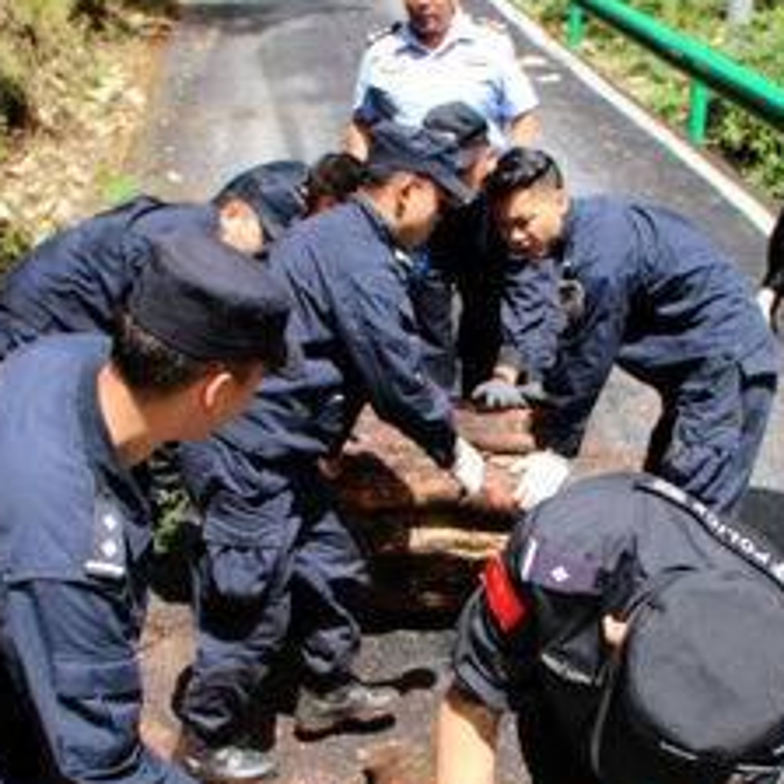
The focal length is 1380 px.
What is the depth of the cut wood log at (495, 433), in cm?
496.1
